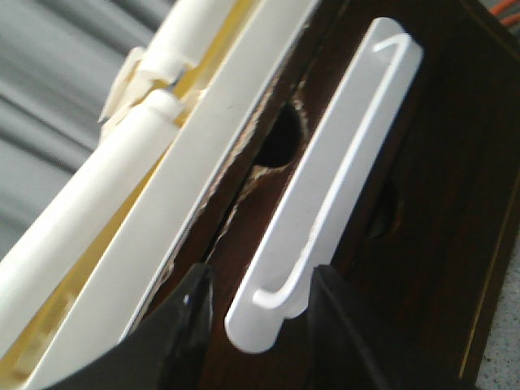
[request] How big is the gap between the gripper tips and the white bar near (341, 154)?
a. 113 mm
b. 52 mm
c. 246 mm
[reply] a. 113 mm
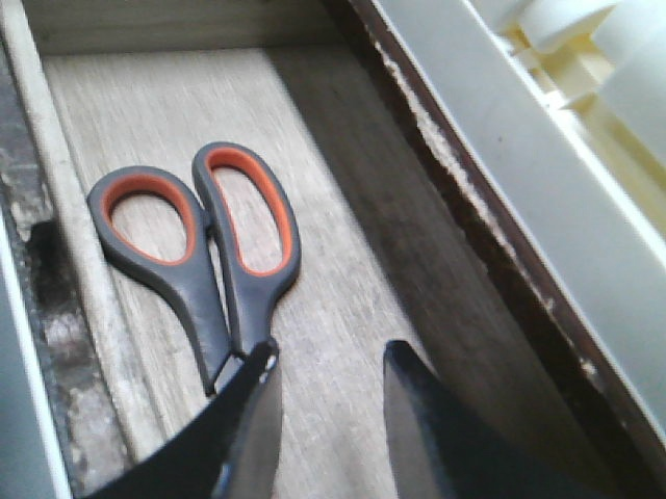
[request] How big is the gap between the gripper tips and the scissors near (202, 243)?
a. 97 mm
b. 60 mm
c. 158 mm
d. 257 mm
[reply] a. 97 mm
